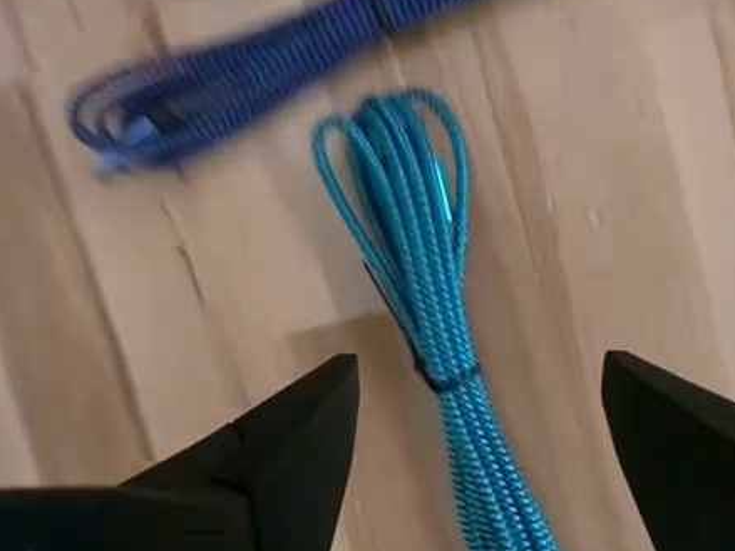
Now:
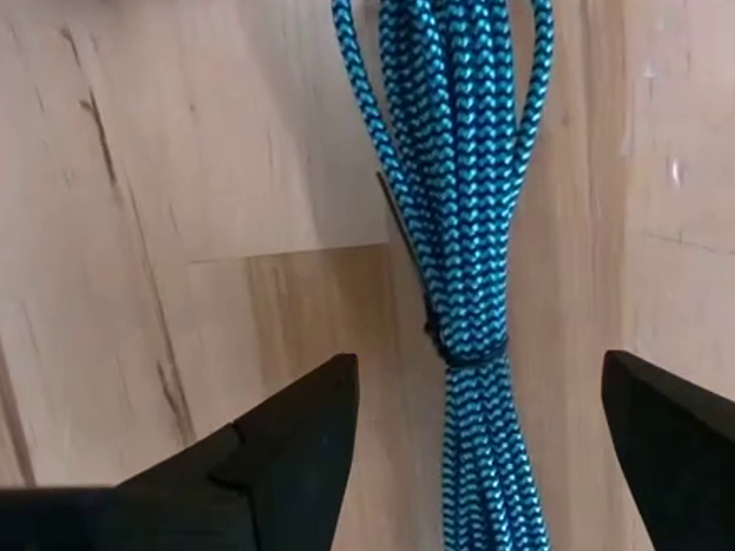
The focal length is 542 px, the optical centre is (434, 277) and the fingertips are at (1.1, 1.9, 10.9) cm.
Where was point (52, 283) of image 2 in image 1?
[169, 369]
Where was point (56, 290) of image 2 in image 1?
[172, 373]
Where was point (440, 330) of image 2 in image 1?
[425, 367]
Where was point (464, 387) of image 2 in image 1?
[448, 407]
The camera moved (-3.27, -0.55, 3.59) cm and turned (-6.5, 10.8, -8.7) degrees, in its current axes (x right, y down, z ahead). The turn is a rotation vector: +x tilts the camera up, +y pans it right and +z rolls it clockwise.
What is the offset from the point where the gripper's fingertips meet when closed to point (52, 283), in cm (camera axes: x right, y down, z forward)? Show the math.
Same point in image 1: (169, 369)
Lens distortion: small, but the shift is too small to rely on once the turn is undone
Estimated depth ≈ 11.3 cm
Right of the camera = (x − centre x) × depth ÷ focal length = (52 − 434) × 11.3 ÷ 542 = -8.0 cm
Down from the camera = (y − centre y) × depth ÷ focal length = (283 − 277) × 11.3 ÷ 542 = 0.1 cm
From the fingertips = (right, down, depth) − fingertips = (-8.0, 0.1, 11.3) − (1.1, 1.9, 10.9) = (-9.1, -1.8, 0.4) cm
If I closed now, would that point be between the fingertips? no
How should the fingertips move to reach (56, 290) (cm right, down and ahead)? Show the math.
Same point in image 1: (172, 373)
Lens distortion: small
Corrected for the turn = (172, 373) rotated by (6.5, -10.8, 8.7) degrees = (27, 265)
Disparity in x = 27 − 56 = -29 px
Pixels from centre = 27 − 434 = -407 px
Depth = (focal length × move right − pixels from centre × move ahead) ÷ disparity = (542 × (-3.27) − (-407) × 3.59) ÷ (-29) = (-1772.34 − (-1461.13)) ÷ (-29) = -311.21 ÷ (-29) = 10.7 cm
Right of the camera = (x − centre x) × depth ÷ focal length = (56 − 434) × 10.7 ÷ 542 = -7.5 cm
Down from the camera = (y − centre y) × depth ÷ focal length = (290 − 277) × 10.7 ÷ 542 = 0.3 cm
From the fingertips = (right, down, depth) − fingertips = (-7.5, 0.3, 10.7) − (1.1, 1.9, 10.9) = (-8.6, -1.6, -0.2) cm
If I closed now, would that point be between the fingertips? no
